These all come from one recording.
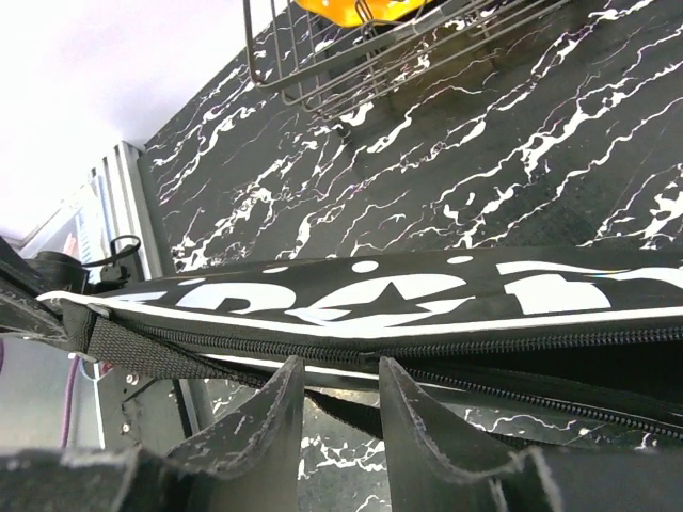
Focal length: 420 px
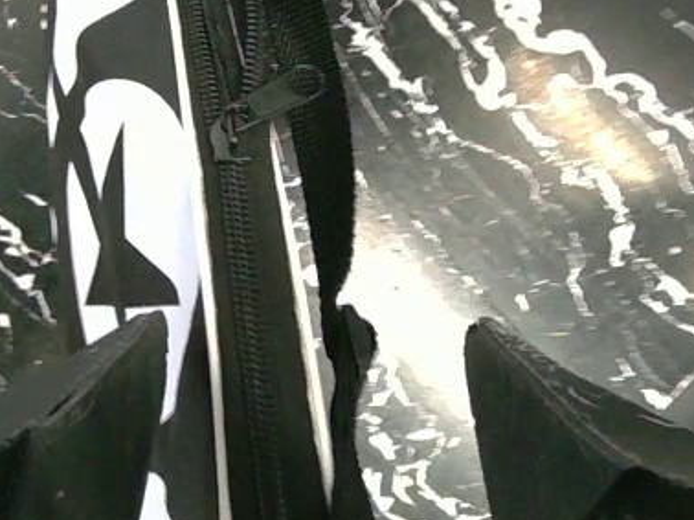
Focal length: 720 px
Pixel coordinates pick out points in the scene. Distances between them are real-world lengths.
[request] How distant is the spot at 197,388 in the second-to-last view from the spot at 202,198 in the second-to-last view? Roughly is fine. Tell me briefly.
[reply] It's about 217 mm.
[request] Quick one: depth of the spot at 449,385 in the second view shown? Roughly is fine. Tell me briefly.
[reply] Its depth is about 361 mm.
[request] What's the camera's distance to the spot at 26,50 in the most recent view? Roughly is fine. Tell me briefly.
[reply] Around 340 mm.
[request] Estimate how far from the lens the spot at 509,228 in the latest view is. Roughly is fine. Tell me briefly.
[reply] 367 mm from the camera.
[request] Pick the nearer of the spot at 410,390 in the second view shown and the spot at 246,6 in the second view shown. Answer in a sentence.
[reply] That would be the spot at 246,6 in the second view shown.
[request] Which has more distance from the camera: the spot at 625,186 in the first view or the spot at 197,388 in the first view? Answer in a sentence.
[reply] The spot at 197,388 in the first view lies farther out.
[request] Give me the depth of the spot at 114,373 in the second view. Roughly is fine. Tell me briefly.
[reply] I'd estimate 111 mm.
